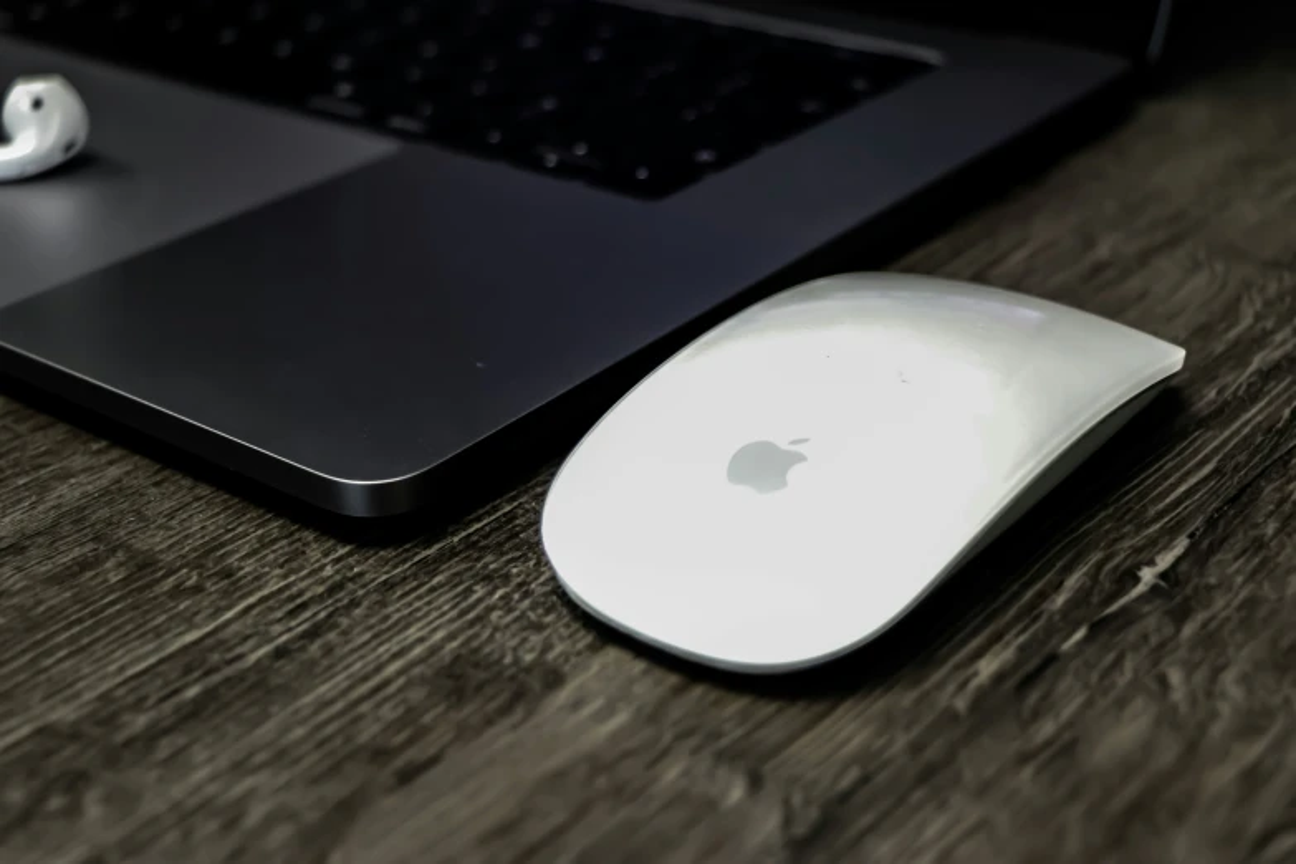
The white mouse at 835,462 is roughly 1.9 in across.
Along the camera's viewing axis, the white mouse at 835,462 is 11.6 in out.
